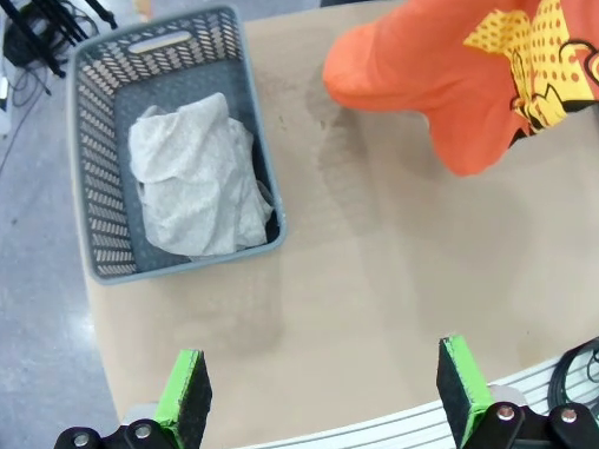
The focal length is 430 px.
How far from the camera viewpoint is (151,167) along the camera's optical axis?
430mm

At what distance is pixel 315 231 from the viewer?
0.559 m

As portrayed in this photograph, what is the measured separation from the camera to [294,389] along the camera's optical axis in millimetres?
534

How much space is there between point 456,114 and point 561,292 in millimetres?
345

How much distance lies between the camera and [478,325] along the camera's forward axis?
544 millimetres

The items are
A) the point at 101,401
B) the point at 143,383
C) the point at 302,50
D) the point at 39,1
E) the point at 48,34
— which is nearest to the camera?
the point at 143,383

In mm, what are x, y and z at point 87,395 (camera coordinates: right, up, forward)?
(-786, -630, 1353)

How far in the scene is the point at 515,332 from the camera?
21.39 inches

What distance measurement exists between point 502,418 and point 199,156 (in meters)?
0.403

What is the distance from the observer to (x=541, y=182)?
22.41 inches

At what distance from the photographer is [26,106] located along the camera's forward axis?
1499mm

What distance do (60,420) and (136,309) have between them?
1.233 m

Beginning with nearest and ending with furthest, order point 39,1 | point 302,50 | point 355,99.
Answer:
point 355,99 → point 302,50 → point 39,1

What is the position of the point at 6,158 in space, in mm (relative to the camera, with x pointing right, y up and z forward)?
(-1229, 268, 1470)

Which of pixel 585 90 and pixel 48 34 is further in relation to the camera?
pixel 48 34

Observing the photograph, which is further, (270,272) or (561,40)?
(270,272)

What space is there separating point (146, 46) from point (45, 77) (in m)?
1.405

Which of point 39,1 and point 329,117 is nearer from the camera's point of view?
point 329,117

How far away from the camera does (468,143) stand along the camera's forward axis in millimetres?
420

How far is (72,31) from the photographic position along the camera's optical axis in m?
1.129

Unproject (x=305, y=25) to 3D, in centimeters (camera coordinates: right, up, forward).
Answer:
(0.8, 30.1, 59.6)

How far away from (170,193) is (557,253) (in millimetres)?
543

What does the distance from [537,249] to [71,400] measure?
1575 mm
